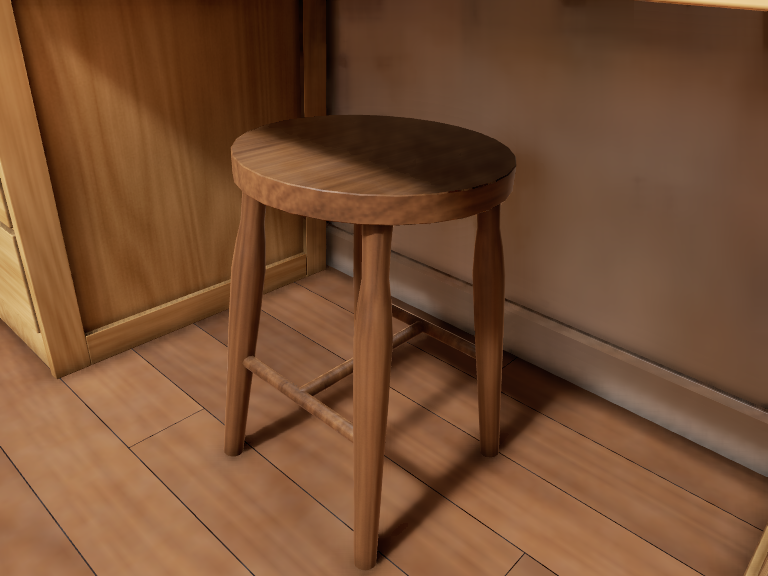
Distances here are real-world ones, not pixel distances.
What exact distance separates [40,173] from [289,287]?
0.57m

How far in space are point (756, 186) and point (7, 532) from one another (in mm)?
1053

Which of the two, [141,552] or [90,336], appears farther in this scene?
[90,336]

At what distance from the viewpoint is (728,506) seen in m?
0.85

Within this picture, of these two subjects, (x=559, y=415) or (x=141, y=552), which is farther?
(x=559, y=415)

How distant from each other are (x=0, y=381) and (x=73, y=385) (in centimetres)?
12.2

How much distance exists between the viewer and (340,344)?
3.814 ft

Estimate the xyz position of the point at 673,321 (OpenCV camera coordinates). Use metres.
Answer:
(0.444, 0.051, 0.940)

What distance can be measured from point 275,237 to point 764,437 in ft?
3.08

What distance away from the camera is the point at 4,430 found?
919 mm

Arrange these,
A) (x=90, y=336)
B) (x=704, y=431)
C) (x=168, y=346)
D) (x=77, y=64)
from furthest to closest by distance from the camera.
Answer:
(x=168, y=346), (x=90, y=336), (x=704, y=431), (x=77, y=64)

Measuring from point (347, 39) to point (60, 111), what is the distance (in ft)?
1.82

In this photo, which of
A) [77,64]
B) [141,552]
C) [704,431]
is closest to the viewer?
[141,552]

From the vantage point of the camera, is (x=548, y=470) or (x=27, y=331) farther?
(x=27, y=331)

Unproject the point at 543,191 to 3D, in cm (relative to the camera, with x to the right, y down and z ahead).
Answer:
(26.5, -16.1, 101.9)

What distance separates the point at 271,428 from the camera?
94.9cm

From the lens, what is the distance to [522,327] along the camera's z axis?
1.12 metres

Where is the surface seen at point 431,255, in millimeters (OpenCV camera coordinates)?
(96, -66, 1238)

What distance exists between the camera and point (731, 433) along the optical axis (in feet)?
3.02

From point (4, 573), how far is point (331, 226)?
0.90 meters

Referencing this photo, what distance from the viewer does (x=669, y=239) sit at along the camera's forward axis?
35.58 inches

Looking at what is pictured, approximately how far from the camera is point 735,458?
92.9cm

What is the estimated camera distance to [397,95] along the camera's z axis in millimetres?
1164
